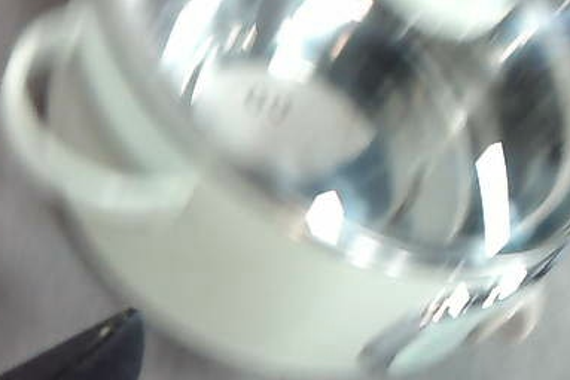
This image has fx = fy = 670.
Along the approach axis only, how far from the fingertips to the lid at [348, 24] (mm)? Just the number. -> 285
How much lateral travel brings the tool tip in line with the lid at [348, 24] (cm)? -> left: 1.3
